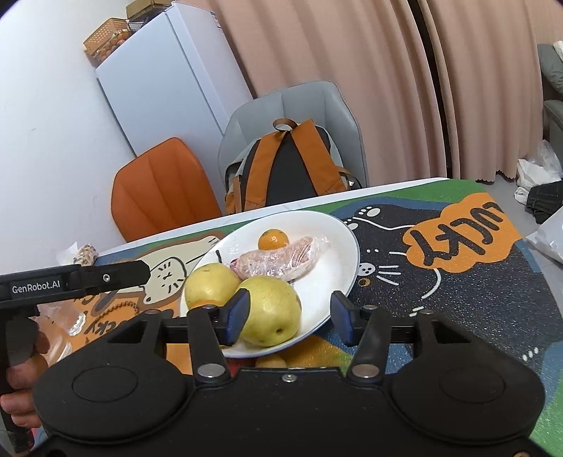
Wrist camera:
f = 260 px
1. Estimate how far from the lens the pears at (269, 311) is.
Close to 19.4 centimeters.
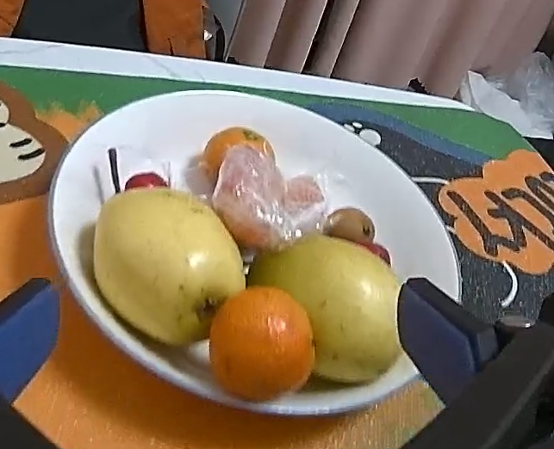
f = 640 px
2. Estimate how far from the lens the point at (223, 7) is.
Close to 70.7 centimeters.
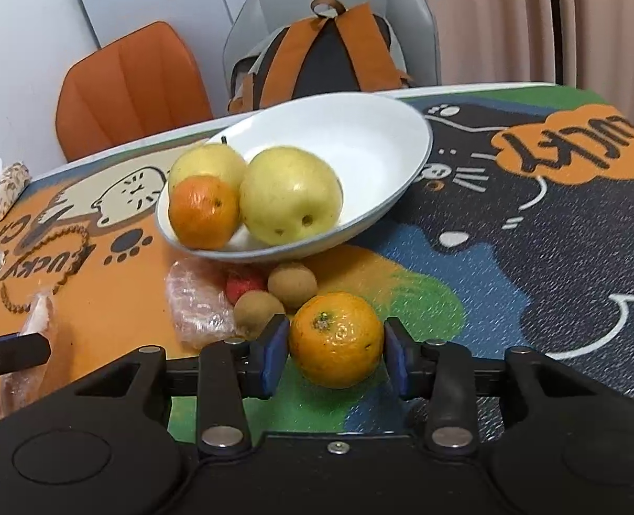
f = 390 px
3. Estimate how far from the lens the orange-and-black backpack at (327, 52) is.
Close to 62.2 centimeters.
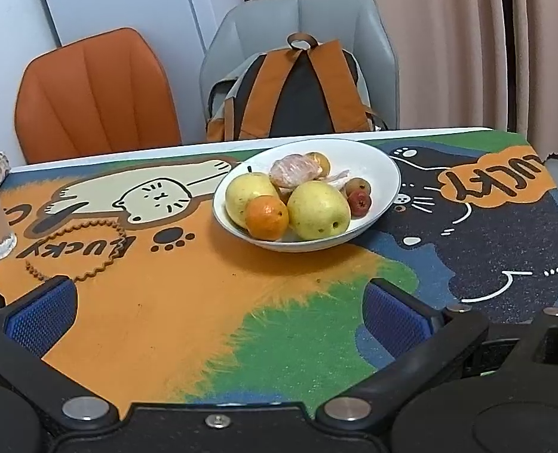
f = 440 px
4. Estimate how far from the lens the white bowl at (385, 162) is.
Close to 48.9 centimeters.
